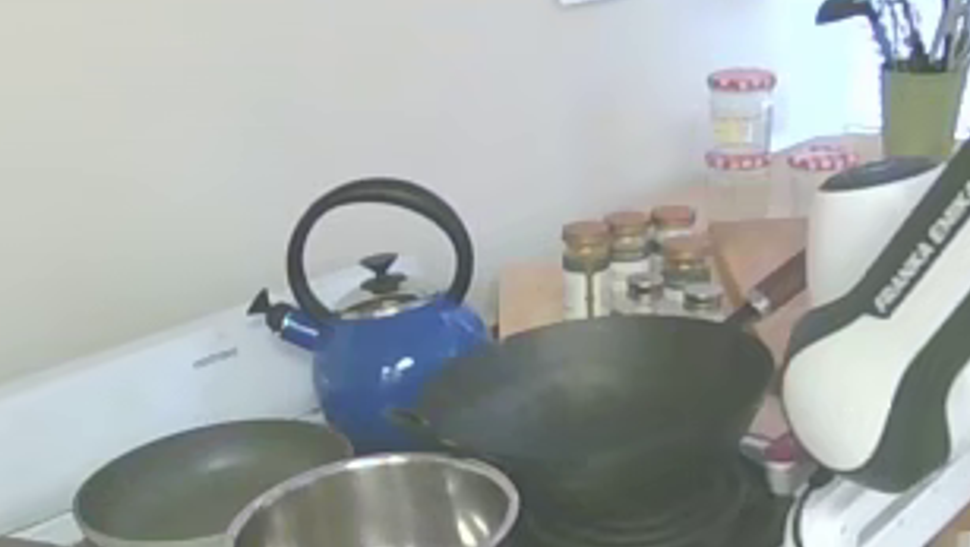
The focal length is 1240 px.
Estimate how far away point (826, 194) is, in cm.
69.0
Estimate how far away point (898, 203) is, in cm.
66.6
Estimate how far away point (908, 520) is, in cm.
76.7
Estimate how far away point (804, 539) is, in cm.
71.4
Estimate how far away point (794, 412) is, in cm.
62.6
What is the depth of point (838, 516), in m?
0.71
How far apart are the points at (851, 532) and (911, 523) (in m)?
0.07
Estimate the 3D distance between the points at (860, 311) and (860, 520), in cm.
19.3
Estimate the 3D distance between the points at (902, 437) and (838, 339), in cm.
5.4
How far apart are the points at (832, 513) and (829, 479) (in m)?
0.02
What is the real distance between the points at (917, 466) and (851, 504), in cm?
13.6
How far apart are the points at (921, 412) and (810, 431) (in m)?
0.06
